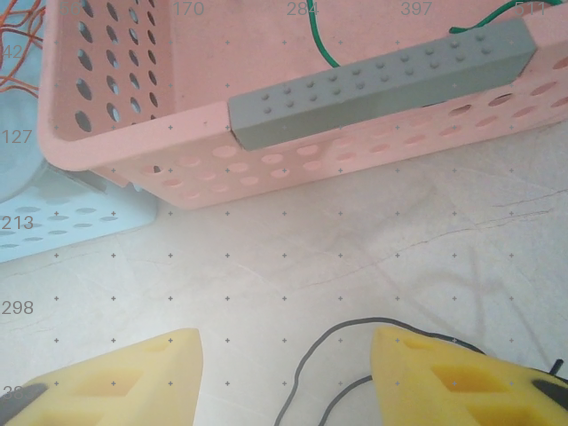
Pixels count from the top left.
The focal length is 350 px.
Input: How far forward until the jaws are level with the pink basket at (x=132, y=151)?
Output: 0.031 metres
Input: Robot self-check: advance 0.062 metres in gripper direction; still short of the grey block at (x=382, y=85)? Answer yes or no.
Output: No
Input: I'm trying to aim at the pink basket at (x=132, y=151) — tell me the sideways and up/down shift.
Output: Left 0.045 metres / up 0.044 metres
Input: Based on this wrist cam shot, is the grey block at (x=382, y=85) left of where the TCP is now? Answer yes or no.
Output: No
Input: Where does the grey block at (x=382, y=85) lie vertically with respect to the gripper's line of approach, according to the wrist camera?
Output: Up 0.063 metres
